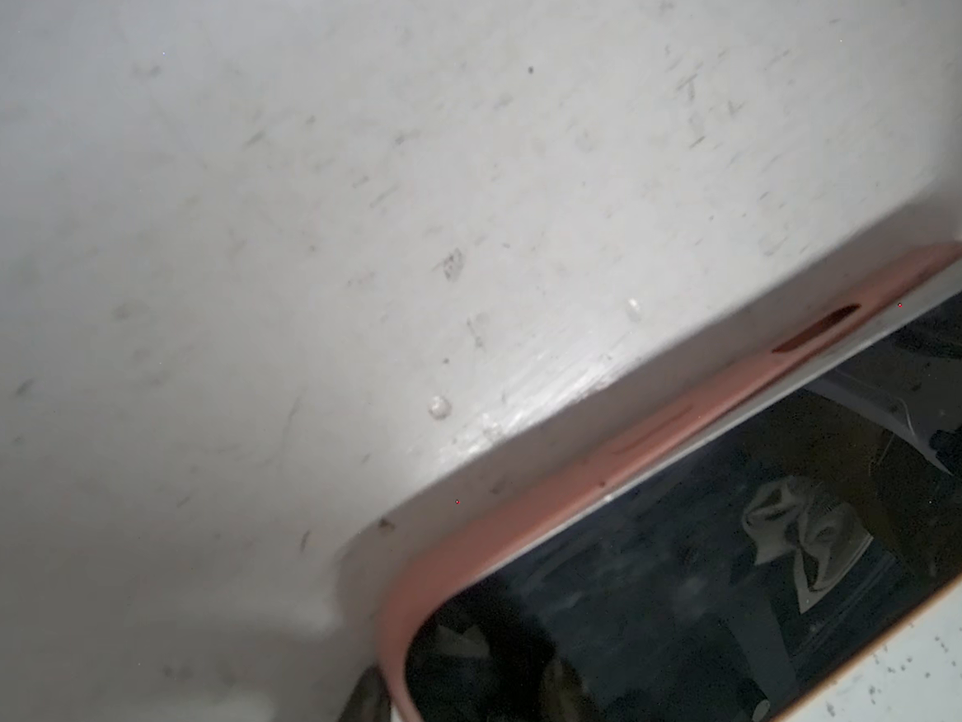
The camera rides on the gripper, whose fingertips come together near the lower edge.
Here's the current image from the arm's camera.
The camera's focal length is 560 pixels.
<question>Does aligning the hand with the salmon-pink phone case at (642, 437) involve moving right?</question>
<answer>Yes</answer>
